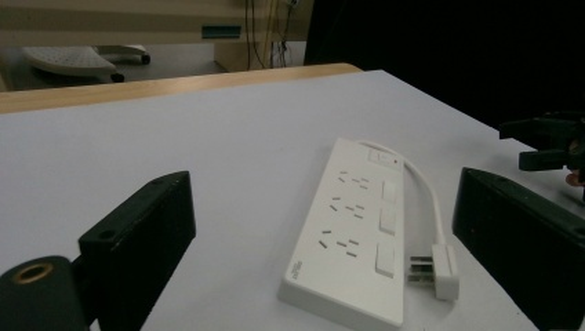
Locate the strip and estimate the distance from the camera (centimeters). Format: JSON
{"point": [355, 228], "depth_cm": 25.6}
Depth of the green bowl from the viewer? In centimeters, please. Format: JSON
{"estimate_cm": null}
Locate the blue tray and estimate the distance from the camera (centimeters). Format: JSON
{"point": null, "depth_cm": null}
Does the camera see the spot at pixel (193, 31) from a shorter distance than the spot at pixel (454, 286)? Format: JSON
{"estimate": false}
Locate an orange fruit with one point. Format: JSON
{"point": null}
